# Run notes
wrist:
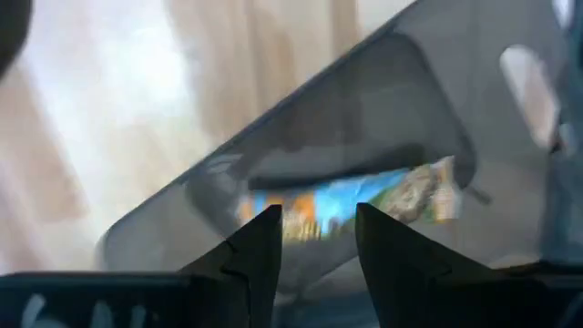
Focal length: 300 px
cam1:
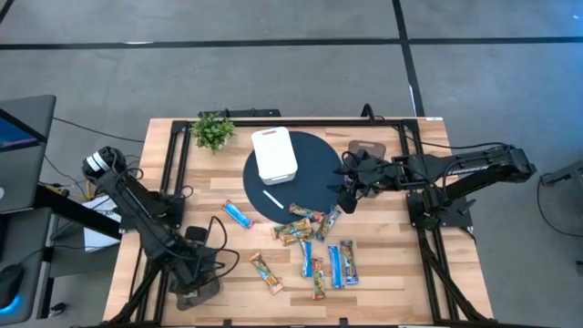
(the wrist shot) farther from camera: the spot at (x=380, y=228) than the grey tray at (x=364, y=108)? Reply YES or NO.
NO.
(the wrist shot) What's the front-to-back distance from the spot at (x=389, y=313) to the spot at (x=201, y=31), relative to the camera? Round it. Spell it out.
Nine centimetres.
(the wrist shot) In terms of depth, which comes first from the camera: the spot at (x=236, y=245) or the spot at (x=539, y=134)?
The spot at (x=236, y=245).
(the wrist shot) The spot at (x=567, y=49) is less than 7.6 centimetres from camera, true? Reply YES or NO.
NO.
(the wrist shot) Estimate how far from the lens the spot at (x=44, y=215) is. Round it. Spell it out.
Twenty centimetres.
